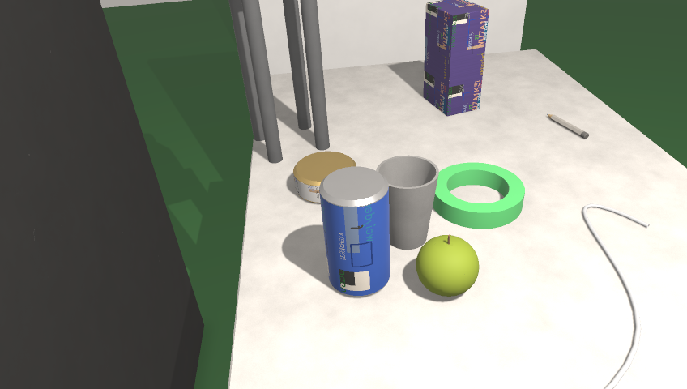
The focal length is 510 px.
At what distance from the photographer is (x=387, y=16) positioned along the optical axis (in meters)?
1.117

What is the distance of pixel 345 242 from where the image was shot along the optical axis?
0.480 meters

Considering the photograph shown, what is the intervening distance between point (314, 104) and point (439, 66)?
233 millimetres

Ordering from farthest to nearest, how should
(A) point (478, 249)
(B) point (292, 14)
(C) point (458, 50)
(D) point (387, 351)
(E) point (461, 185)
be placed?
(C) point (458, 50)
(B) point (292, 14)
(E) point (461, 185)
(A) point (478, 249)
(D) point (387, 351)

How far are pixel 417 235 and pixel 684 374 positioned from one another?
0.884ft

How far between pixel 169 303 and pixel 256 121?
1.944ft

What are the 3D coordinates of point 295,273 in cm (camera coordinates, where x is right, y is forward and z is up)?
(-5.3, 55.8, -8.7)

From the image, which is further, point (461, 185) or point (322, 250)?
point (461, 185)

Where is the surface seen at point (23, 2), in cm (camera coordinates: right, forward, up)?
(-43.7, 69.2, 26.2)

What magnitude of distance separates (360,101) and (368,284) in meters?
0.484

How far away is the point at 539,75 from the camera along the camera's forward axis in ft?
3.166

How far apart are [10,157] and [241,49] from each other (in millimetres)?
329

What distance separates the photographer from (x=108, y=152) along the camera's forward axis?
92.3 cm

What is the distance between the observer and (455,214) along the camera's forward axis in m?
0.603

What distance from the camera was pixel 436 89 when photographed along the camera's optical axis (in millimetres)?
861

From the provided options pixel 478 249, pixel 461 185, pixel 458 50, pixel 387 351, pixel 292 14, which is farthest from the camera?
pixel 458 50

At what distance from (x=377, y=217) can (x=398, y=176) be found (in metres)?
0.124

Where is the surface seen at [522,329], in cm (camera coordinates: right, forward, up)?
(16.8, 47.6, -12.7)

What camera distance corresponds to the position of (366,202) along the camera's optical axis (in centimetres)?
45.5

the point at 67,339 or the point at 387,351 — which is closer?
the point at 387,351

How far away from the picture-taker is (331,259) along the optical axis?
507mm

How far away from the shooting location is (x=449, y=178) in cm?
65.2

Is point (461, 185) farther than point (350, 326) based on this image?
Yes
